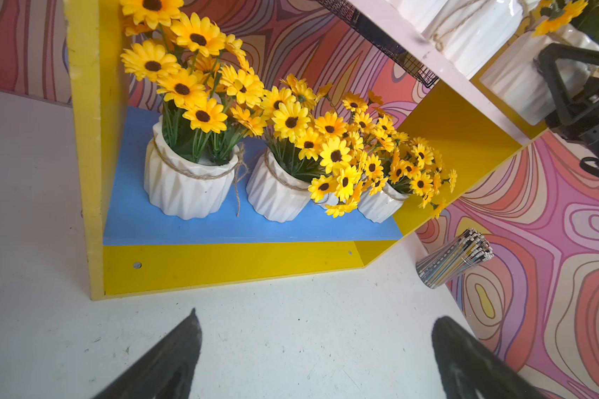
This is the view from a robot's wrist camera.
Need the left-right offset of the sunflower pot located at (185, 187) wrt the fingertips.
0.129 meters left
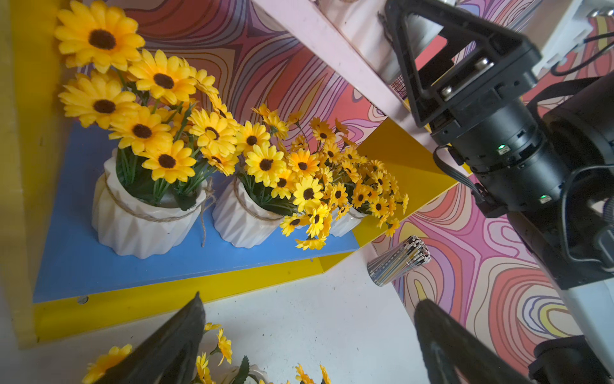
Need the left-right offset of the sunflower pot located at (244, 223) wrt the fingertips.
0.081 meters left
